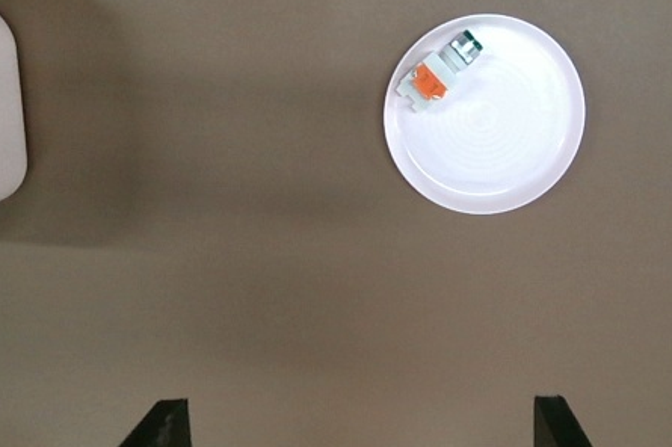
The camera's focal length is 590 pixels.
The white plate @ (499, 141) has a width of 19 cm.
